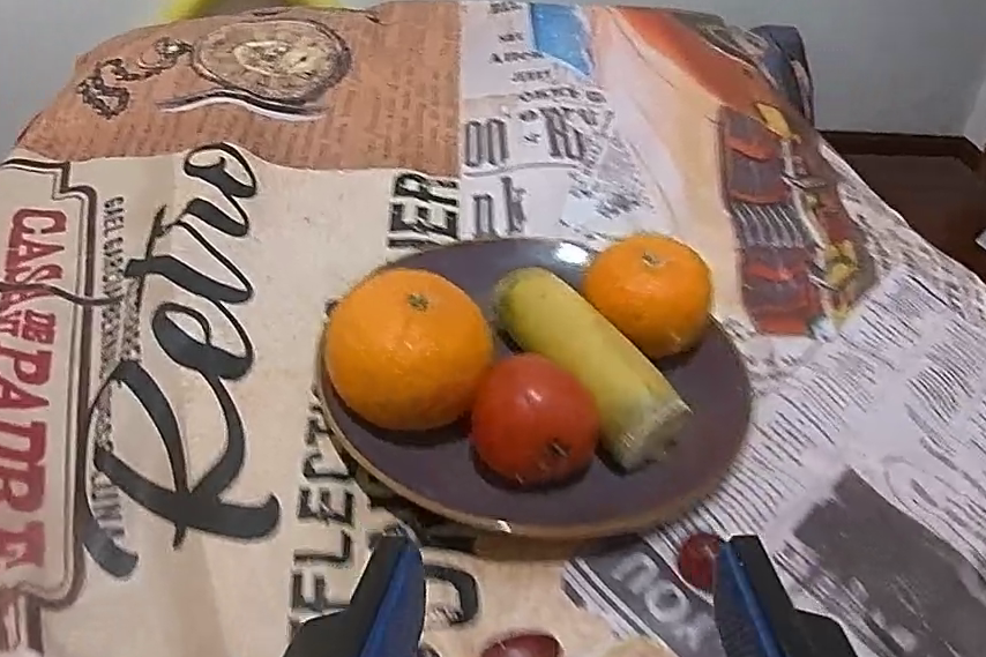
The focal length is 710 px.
Is the smaller orange at (x=644, y=282) neither left of the centre nor in the exact middle of the photo? yes
Would lifting the smaller orange at (x=644, y=282) straight up in the picture leave it on the left side of the image? no
